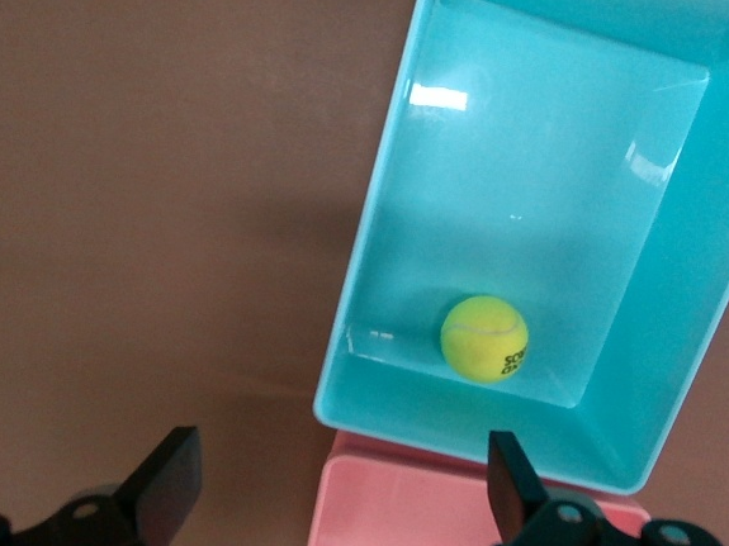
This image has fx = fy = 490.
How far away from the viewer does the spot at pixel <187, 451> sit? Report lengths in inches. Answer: I'd estimate 5.6 inches.
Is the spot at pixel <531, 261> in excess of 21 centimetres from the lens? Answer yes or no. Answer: yes
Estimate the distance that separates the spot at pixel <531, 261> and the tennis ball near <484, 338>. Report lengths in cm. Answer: Straight line: 9.0 centimetres.
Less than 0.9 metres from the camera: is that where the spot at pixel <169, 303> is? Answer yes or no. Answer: yes
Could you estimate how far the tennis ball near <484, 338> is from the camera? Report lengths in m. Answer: 0.359 metres or so.
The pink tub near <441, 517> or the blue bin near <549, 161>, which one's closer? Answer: That's the blue bin.
